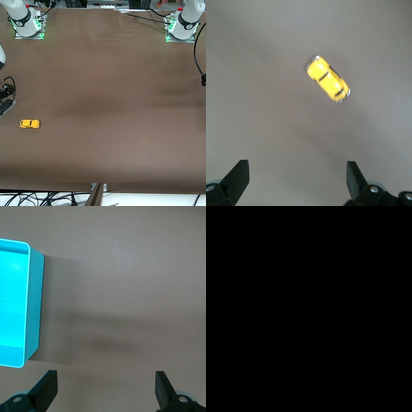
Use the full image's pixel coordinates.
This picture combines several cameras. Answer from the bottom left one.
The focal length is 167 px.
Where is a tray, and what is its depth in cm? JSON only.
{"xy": [32, 300], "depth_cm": 44.7}
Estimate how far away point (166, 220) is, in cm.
47.4
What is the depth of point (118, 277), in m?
0.501
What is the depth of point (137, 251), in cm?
48.9
